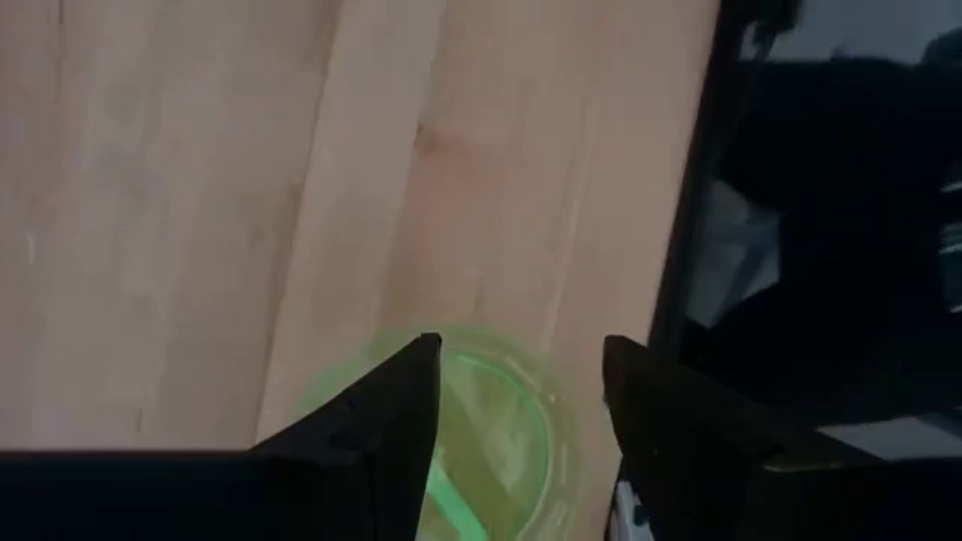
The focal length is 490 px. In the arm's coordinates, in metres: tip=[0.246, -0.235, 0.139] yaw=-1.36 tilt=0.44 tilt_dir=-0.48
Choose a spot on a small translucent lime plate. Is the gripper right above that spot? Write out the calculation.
Small translucent lime plate: pixel (489, 429)
Where the gripper would land: (425, 309)
Offset right in the image ~ 0.035 m
Offset up in the image ~ -0.066 m
Image right, in the arm's axes = (cos(yaw), sin(yaw)) = (cos(-1.36), sin(-1.36)) = (0.209, -0.978)
Image up, in the arm's axes = (-sin(yaw), cos(yaw)) = (0.978, 0.209)
Move = offset right * image right + offset up * image up = 0.035 * (0.209, -0.978) + (-0.066) * (0.978, 0.209) = (-0.057, -0.048) m
New position = tip + move = (0.246, -0.235) + (-0.057, -0.048) = (0.189, -0.283) m
Length of the move = sqrt((-0.057)**2 + (-0.048)**2) = 0.075 m
Lined up (within 0.02 m)? 0.075 >= 0.02, so no
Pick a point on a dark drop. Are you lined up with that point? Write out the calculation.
Dark drop: pixel (812, 226)
Where the gripper would land: (425, 309)
Offset right in the image ~ 0.224 m
Offset up in the image ~ 0.044 m
Image right, in the arm's axes = (cos(yaw), sin(yaw)) = (cos(-1.36), sin(-1.36)) = (0.209, -0.978)
Image up, in the arm's axes = (-sin(yaw), cos(yaw)) = (0.978, 0.209)
Move = offset right * image right + offset up * image up = 0.224 * (0.209, -0.978) + 0.044 * (0.978, 0.209) = (0.090, -0.210) m
New position = tip + move = (0.246, -0.235) + (0.090, -0.210) = (0.336, -0.445) m
Length of the move = sqrt(0.090**2 + (-0.210)**2) = 0.228 m
Lined up (within 0.02 m)? 0.228 >= 0.02, so no
